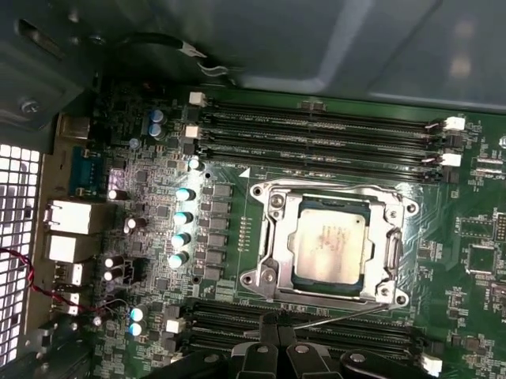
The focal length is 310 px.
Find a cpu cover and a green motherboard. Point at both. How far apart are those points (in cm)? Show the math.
Cpu cover: pixel (273, 256), depth: about 18.9 cm
Green motherboard: pixel (474, 332), depth: about 18.7 cm
Offset across the image: about 13.0 cm
Depth offset = 18.9 - 18.7 = 0.2 cm
Straight-line distance = sqrt(offset across the image^2 + depth offset^2) = sqrt(13.0^2 + 0.2^2) = 13.0 cm
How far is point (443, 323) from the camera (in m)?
0.188
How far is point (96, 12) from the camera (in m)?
0.130
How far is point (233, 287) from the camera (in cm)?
19.6
